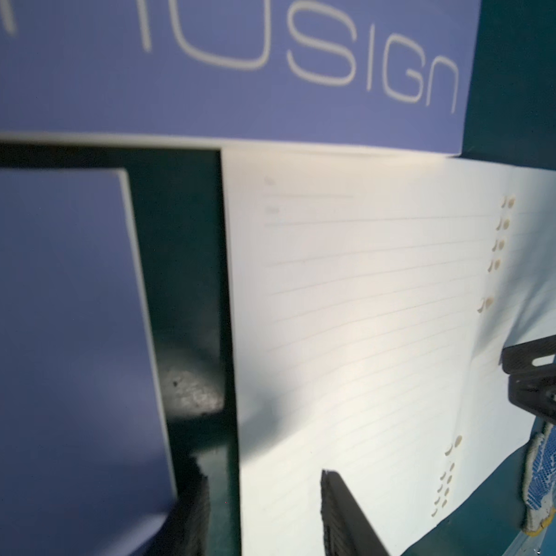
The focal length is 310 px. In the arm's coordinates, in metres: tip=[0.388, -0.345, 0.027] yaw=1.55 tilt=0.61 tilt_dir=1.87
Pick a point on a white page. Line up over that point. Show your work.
White page: at (356, 313)
Going straight down, the gripper lands at: (254, 456)
Error right in the image: about 0.042 m
Error up in the image: about 0.039 m
Image right, in the arm's axes = (cos(yaw), sin(yaw)) = (cos(1.55), sin(1.55)) = (0.021, 1.000)
Image up, in the arm's axes = (-sin(yaw), cos(yaw)) = (-1.000, 0.021)
Move = error right * image right + error up * image up = 0.042 * (0.021, 1.000) + 0.039 * (-1.000, 0.021) = (-0.038, 0.043) m
Target = tip + move = (0.388, -0.345) + (-0.038, 0.043) = (0.350, -0.302) m
Length of the move = sqrt((-0.038)^2 + 0.043^2) = 0.057 m
Lined up to begin with (within 0.02 m)? 0.057 >= 0.02, so no
